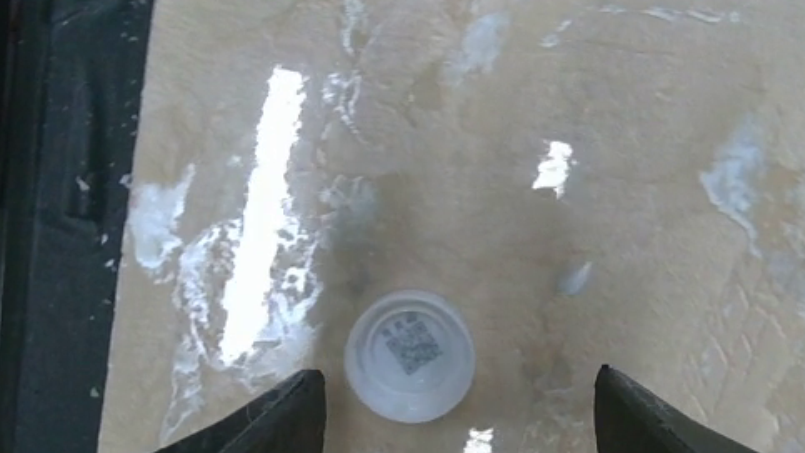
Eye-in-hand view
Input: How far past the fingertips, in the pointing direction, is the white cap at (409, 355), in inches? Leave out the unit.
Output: 0.6
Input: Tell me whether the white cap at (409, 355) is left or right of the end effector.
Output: left
